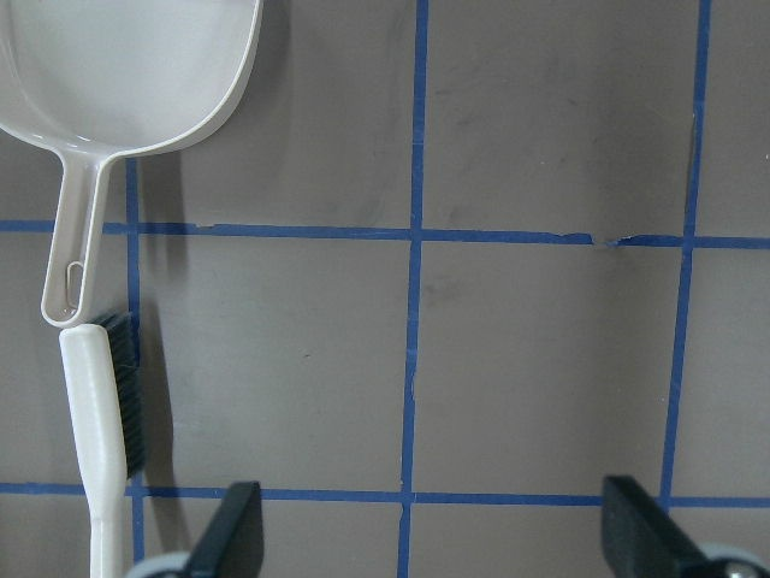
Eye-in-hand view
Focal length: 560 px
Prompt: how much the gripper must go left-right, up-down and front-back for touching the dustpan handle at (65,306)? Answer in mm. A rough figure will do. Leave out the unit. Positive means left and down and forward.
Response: [267, -19, 281]

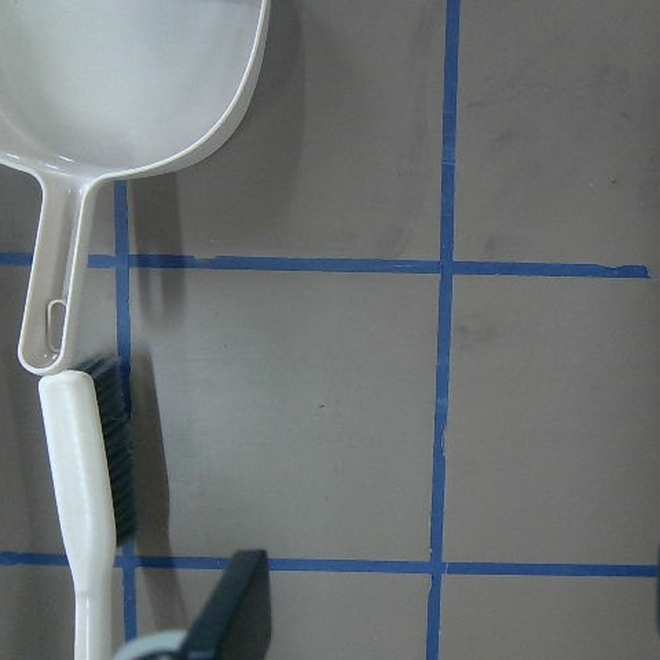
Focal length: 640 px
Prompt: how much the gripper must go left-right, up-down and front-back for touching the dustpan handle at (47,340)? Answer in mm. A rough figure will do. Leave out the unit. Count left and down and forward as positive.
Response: [259, -26, 272]

